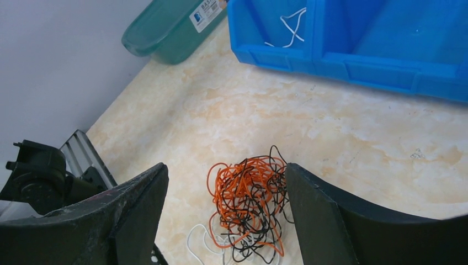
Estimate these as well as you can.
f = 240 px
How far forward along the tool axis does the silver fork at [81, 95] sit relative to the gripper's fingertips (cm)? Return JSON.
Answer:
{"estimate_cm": null}
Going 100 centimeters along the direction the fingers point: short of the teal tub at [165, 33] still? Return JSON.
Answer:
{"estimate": false}
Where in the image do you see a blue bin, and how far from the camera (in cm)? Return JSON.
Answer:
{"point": [353, 66], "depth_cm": 26.8}
